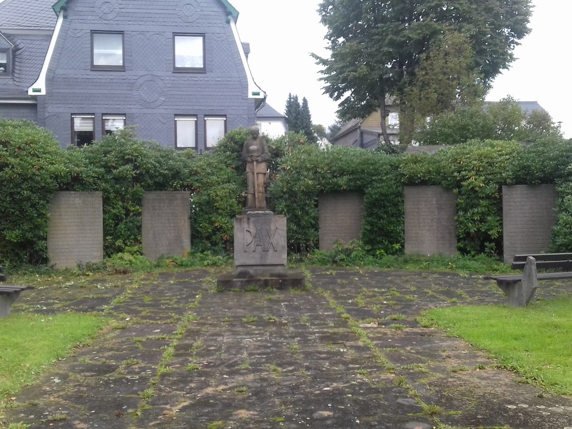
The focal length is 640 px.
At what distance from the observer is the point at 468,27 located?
23550 millimetres

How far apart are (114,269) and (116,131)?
3920 millimetres

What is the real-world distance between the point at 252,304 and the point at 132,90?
49.0ft

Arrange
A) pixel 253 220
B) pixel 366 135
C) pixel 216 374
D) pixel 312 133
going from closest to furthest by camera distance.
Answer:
pixel 216 374 → pixel 253 220 → pixel 366 135 → pixel 312 133

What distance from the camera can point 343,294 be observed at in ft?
35.2

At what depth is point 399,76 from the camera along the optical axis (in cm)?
2642

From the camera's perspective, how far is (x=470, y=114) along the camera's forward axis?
19.4 meters

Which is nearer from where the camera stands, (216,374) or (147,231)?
(216,374)

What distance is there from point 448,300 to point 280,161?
718 centimetres

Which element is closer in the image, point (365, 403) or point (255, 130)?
point (365, 403)

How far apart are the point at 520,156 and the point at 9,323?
1111 cm

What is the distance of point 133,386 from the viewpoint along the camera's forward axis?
5.54 meters

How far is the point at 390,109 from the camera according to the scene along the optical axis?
114ft

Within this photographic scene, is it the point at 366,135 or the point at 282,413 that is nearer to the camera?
the point at 282,413

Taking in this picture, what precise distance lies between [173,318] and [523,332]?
174 inches

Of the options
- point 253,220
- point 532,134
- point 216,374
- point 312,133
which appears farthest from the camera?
point 312,133

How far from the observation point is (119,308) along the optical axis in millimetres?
9624

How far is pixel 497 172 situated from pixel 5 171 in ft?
35.3

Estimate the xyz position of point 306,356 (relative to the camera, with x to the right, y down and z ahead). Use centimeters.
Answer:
(21, 143, 647)

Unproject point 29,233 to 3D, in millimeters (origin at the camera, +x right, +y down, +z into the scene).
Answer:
(-5622, 409, 14083)

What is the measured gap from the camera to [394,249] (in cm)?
1530

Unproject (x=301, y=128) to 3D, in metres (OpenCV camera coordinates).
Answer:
(1.70, -9.42, 70.81)

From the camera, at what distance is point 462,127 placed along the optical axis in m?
19.3
